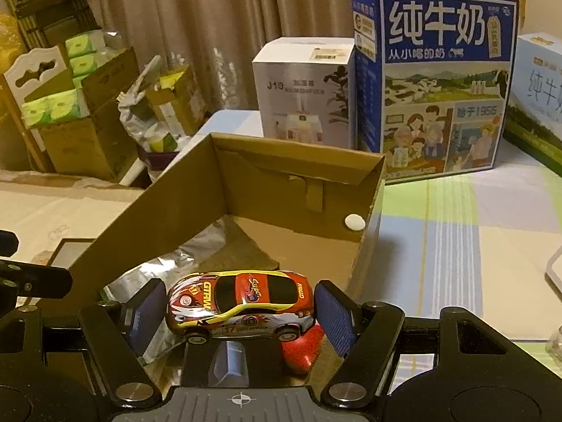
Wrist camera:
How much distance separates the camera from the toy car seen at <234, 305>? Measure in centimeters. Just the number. 12.6
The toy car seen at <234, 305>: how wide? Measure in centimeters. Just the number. 2.5
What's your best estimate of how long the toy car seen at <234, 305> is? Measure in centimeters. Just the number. 5.4
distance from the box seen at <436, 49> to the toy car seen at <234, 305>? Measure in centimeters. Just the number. 41.4
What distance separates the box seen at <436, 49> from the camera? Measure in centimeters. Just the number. 37.4
